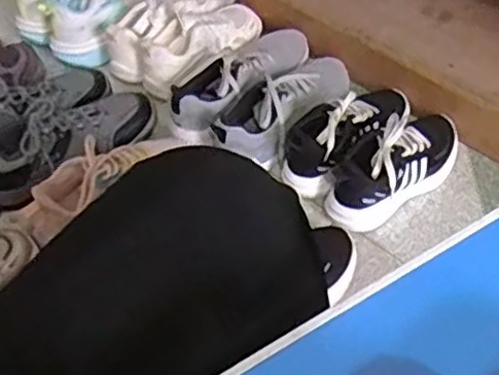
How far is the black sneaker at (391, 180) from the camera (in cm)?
95.8
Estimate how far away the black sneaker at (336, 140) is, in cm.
99.2
